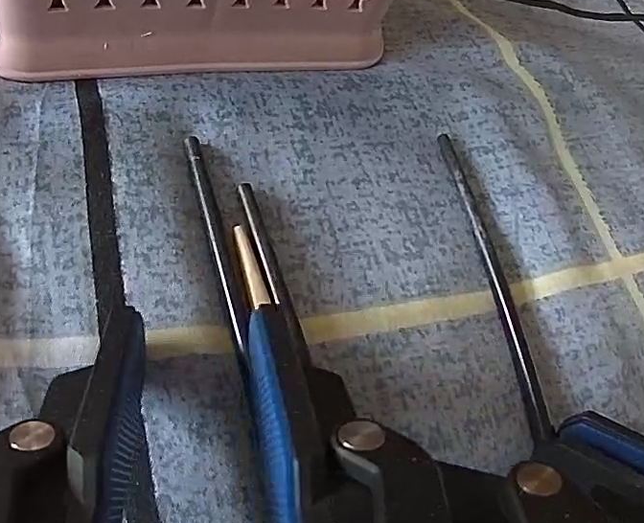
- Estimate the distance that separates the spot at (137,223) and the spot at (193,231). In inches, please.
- Looks like 0.6 inches.
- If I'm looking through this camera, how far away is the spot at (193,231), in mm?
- Approximately 145 millimeters.
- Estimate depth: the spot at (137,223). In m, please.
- I'd estimate 0.141 meters.
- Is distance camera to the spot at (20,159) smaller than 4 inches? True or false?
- False.
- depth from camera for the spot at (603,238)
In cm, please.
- The depth is 19.8 centimeters.
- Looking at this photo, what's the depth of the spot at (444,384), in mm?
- 150 millimeters from the camera.
